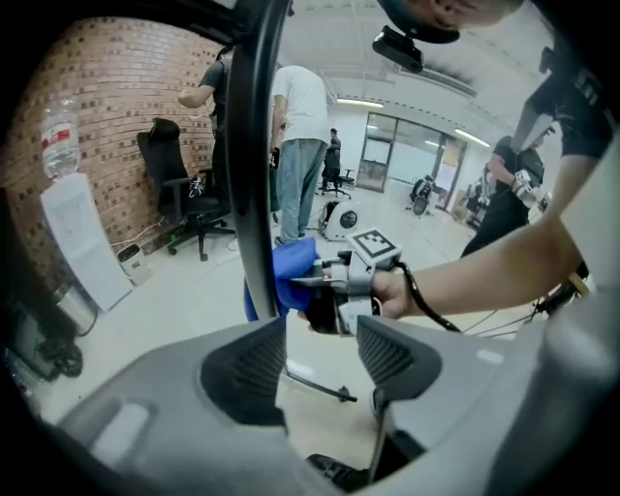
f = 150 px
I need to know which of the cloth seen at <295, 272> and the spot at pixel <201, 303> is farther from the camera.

spot at pixel <201, 303>

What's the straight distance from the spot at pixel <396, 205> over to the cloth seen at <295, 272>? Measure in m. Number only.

3.833

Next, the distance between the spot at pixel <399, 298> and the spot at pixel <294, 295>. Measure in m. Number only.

0.135

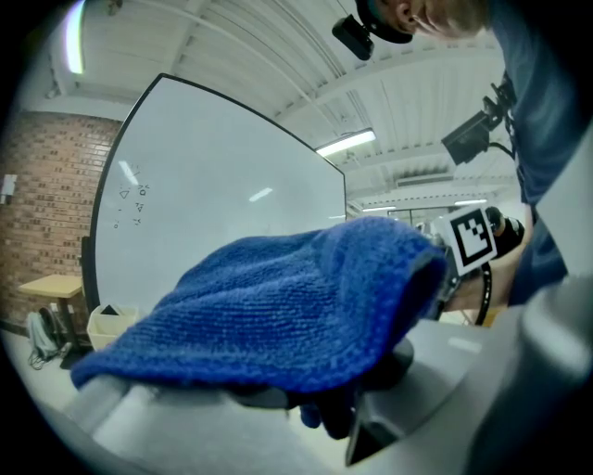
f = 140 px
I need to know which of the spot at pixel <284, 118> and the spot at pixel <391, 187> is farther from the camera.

spot at pixel <391, 187>

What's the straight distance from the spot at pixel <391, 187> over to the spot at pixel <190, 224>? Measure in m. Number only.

3.917

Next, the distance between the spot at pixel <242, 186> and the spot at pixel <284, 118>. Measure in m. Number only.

1.572

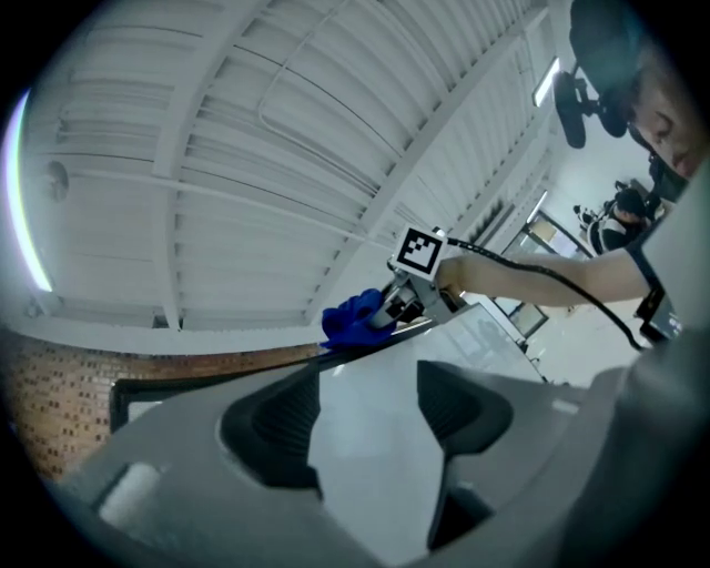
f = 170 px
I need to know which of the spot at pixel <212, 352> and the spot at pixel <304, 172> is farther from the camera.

spot at pixel <212, 352>

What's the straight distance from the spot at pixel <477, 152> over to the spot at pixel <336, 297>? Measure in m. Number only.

2.499

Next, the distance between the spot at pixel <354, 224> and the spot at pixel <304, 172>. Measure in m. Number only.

0.619

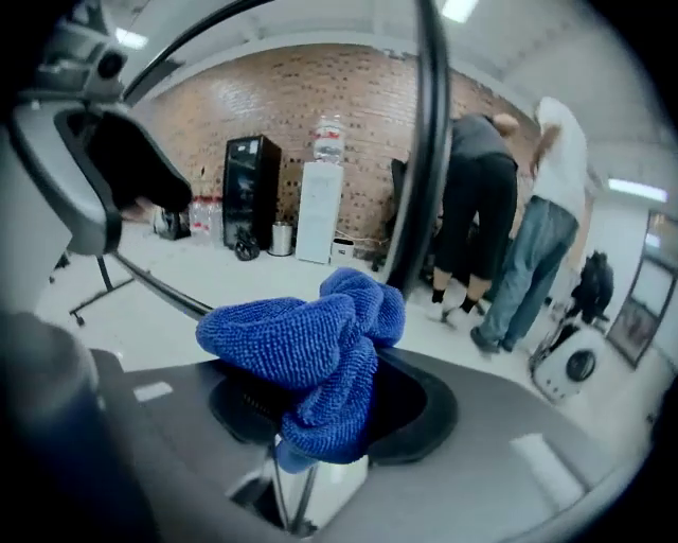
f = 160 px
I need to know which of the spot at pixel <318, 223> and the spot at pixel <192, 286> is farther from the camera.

spot at pixel <318, 223>

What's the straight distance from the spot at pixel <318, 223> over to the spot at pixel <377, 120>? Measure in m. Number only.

1.133

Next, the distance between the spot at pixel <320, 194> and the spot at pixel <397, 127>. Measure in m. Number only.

1.014

